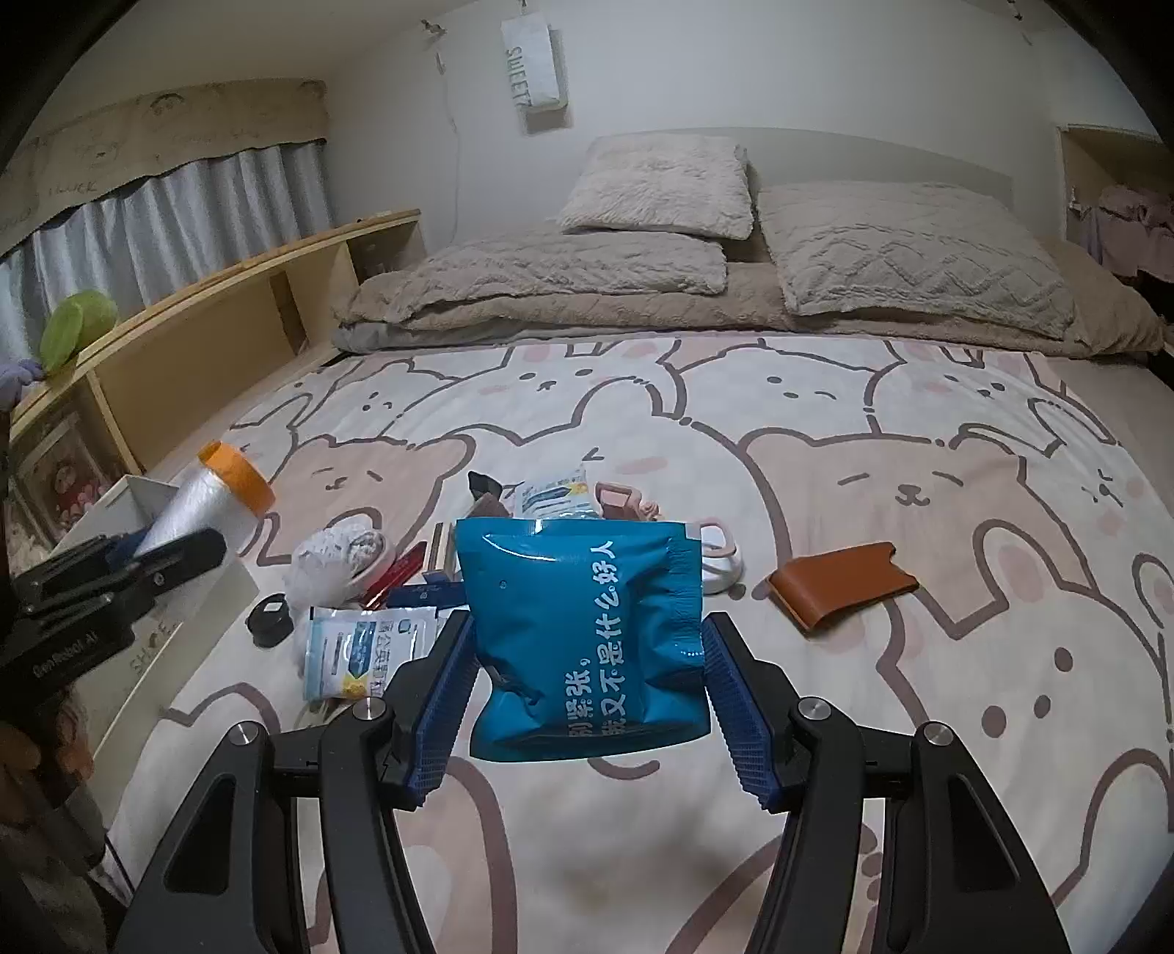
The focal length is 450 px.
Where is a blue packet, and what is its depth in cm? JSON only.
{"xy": [585, 610], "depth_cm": 10.4}
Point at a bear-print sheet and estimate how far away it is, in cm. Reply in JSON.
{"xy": [768, 435], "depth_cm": 42.0}
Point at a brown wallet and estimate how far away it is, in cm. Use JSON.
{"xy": [813, 588], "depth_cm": 25.1}
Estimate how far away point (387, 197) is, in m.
1.066
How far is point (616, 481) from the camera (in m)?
0.400
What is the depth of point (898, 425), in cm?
39.7
